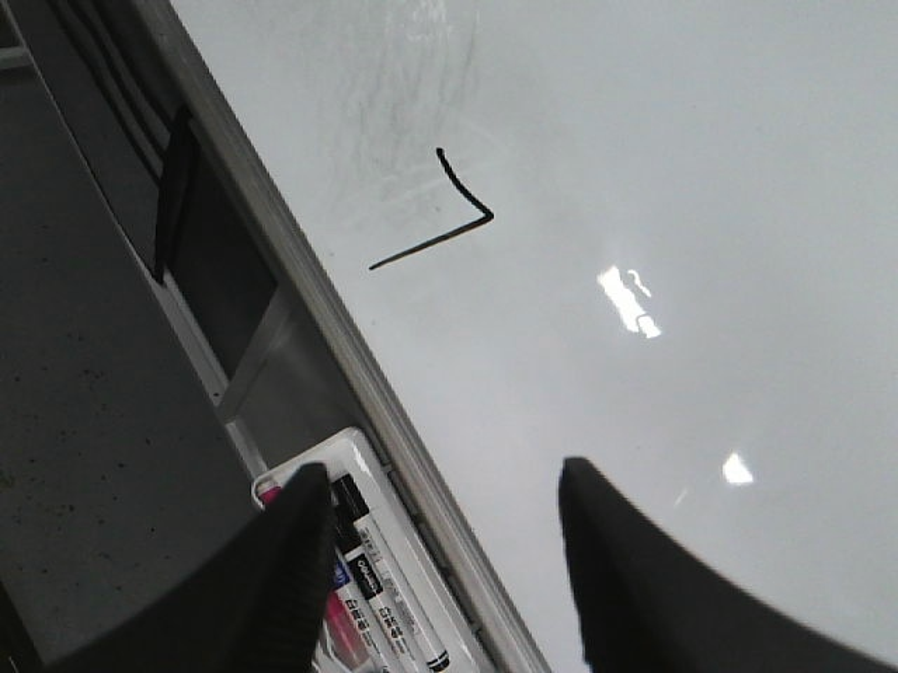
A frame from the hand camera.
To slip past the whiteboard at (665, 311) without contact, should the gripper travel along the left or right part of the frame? Left.
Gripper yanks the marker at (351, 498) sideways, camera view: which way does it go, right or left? Right.
